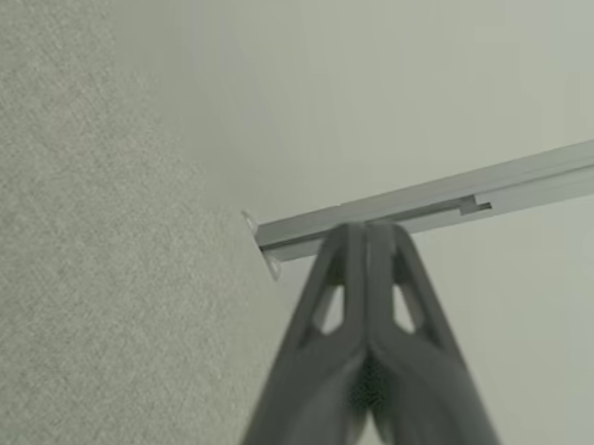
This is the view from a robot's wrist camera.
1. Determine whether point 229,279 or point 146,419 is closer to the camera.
point 146,419
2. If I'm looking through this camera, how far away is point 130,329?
about 29.6 cm
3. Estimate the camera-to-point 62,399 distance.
about 25.0 cm
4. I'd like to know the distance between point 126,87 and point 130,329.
about 12.8 cm
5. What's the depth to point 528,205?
about 73.8 cm
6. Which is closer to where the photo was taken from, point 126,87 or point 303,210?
point 126,87
